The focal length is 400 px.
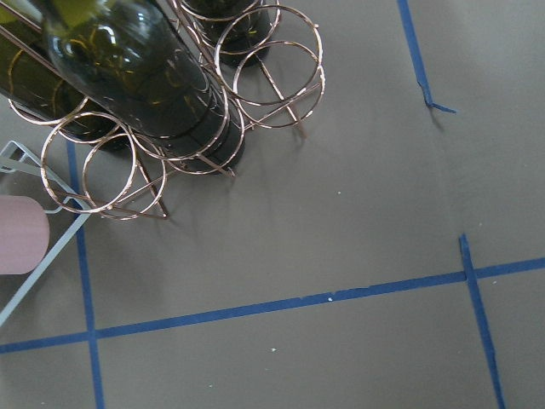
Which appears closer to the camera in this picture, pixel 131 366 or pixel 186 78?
pixel 186 78

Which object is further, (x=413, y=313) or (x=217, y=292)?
(x=217, y=292)

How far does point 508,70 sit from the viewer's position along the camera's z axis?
0.401 m

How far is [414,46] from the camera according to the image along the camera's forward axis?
0.418 metres

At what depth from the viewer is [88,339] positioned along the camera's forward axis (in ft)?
1.416

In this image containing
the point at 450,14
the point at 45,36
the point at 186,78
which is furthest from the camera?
the point at 450,14

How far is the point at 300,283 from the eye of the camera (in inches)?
15.98

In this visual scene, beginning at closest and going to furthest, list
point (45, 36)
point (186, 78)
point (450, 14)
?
point (45, 36), point (186, 78), point (450, 14)

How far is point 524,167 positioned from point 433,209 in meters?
0.096

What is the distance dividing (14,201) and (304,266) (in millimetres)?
286

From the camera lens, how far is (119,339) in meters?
0.427

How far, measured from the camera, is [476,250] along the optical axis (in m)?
0.386

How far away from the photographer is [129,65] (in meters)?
0.237

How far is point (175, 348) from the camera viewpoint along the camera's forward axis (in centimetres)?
41.7

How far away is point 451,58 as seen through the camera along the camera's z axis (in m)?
0.411

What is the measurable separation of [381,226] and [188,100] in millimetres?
226

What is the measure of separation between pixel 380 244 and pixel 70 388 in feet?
1.201

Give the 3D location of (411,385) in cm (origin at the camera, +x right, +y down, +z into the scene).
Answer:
(13.3, 17.2, 38.0)

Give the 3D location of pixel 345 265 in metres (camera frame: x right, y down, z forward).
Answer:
(0.073, 0.059, 0.401)

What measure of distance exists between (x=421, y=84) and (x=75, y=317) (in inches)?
17.68

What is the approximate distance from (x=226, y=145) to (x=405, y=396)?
0.296 meters

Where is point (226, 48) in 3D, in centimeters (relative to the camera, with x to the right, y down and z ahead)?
(-4.7, -16.1, 40.4)
